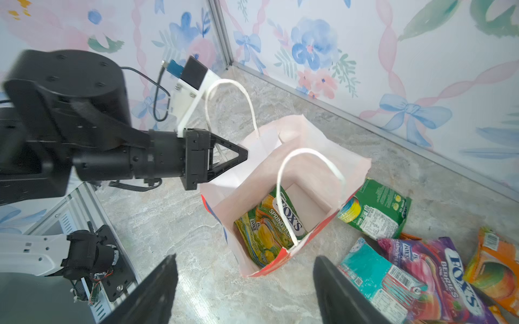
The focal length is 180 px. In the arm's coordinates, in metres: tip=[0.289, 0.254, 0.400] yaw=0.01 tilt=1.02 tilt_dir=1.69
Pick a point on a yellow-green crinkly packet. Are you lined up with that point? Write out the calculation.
Yellow-green crinkly packet: at (269, 224)
Spot straight below the gripper: (272, 276)
Offset right in the image ≈ 0.003 m
Offset up in the image ≈ 0.098 m
Image right, in the arm's axes = (cos(yaw), sin(yaw)) = (cos(0.01), sin(0.01)) = (1.000, 0.010)
Image up, in the arm's axes = (-sin(yaw), cos(yaw)) = (-0.010, 1.000)
Move = offset right * image right + offset up * image up = 0.003 * (1.000, 0.010) + 0.098 * (-0.010, 1.000) = (0.002, 0.098) m
New position = tip + move = (0.289, 0.254) + (0.002, 0.098) = (0.291, 0.352) m
Length of the move = sqrt(0.002^2 + 0.098^2) = 0.098 m
Lined up (within 0.02 m)? 0.098 >= 0.02, so no
